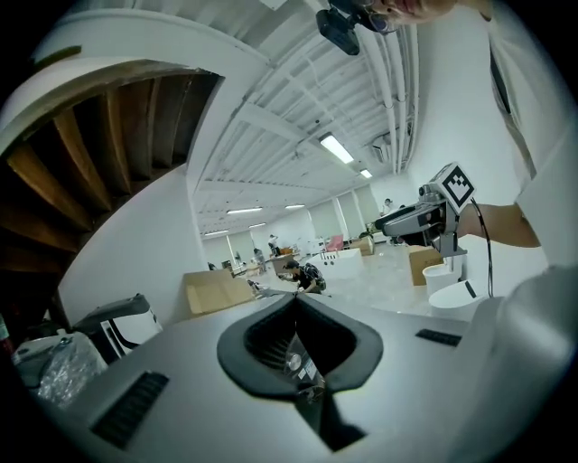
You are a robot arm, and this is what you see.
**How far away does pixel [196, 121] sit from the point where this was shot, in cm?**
95.9 cm.

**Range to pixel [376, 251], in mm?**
4172 mm.

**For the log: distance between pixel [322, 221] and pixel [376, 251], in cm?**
218.5 cm.

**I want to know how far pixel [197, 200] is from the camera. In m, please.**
2.726 m.

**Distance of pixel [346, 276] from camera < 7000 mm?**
Yes.

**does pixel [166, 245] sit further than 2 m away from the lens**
No.

